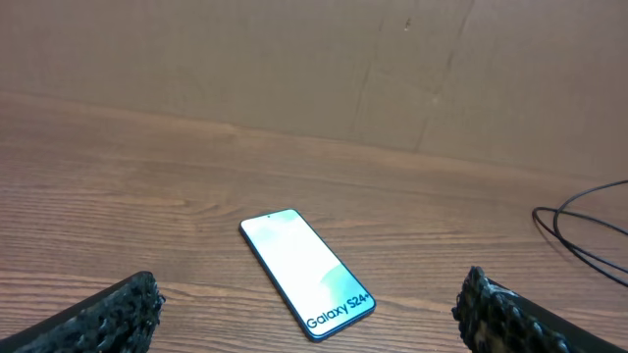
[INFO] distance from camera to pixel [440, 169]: 602 mm
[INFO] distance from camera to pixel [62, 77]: 511 mm
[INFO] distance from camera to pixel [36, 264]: 271 mm
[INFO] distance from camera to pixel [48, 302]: 245 mm
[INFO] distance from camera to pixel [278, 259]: 320 mm
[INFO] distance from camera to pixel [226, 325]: 257 mm
